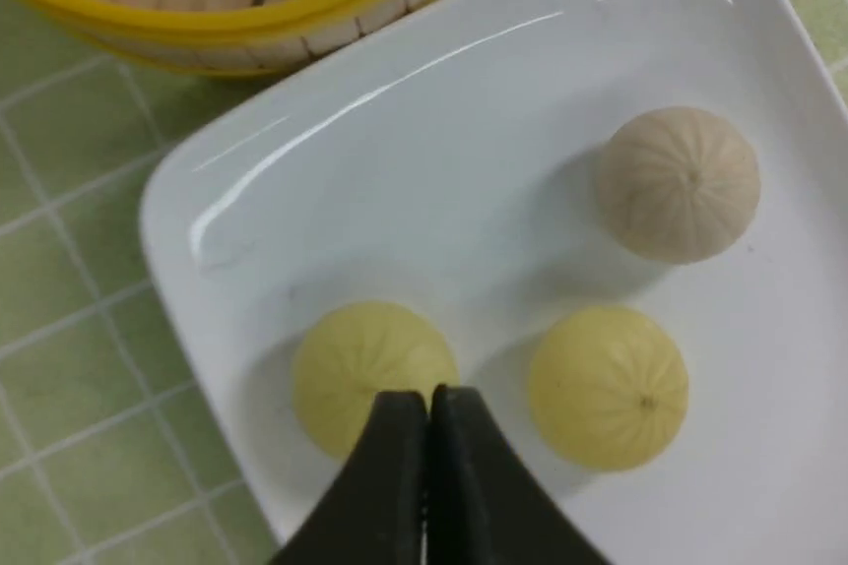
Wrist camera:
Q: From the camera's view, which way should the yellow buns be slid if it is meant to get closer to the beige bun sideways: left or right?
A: Right.
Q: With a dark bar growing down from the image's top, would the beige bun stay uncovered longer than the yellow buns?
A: No.
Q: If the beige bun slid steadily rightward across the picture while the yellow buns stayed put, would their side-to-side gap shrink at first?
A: No.
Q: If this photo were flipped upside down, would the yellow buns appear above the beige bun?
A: Yes.
